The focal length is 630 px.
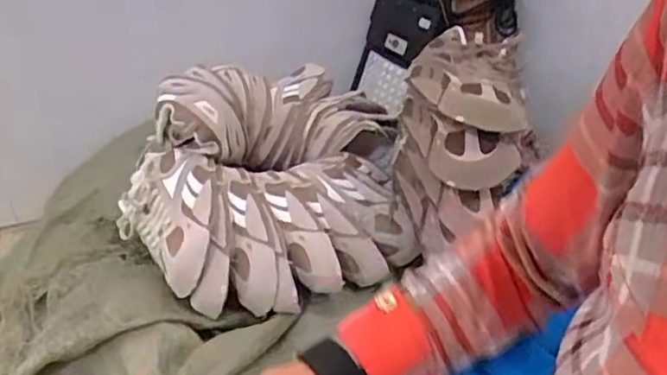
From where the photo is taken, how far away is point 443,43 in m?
0.865

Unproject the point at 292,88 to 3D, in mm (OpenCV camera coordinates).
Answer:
(-70, -168, 1066)

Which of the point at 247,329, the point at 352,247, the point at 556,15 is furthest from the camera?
the point at 556,15

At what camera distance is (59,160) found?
1.438 metres

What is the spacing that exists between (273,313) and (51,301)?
0.307m

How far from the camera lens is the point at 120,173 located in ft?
3.829

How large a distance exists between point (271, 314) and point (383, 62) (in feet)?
2.486

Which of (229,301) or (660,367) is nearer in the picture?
(660,367)

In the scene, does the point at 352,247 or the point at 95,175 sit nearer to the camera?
the point at 352,247

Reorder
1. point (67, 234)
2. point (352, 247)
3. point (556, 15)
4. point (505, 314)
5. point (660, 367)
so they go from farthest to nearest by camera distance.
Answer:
point (556, 15)
point (67, 234)
point (352, 247)
point (505, 314)
point (660, 367)

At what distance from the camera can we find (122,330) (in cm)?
77.8

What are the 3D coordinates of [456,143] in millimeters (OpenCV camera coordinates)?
(154, -56, 783)

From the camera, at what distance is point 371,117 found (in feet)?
3.535

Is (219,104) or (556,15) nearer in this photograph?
(219,104)

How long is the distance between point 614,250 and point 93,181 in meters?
1.030

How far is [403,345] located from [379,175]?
67.1cm

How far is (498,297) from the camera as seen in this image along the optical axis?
40.5 centimetres

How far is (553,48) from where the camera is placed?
42.90 inches

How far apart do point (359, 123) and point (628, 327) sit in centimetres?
86.4

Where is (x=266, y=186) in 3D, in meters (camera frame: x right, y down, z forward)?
(-0.095, -0.002, 0.887)

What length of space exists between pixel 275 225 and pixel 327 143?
23.0 centimetres

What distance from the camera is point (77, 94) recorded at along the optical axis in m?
1.238

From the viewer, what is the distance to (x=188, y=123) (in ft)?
2.862
